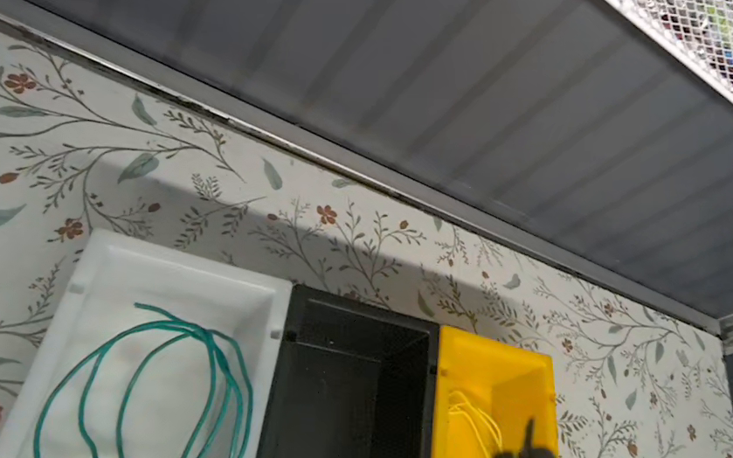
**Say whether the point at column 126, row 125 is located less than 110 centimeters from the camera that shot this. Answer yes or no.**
Yes.

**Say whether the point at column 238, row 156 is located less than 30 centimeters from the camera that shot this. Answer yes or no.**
No.

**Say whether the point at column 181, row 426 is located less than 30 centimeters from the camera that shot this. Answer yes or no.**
No.

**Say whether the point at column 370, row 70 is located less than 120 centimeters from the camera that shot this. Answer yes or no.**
Yes.

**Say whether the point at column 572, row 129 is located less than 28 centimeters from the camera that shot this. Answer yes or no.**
No.

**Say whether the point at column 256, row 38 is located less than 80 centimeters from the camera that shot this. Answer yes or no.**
Yes.

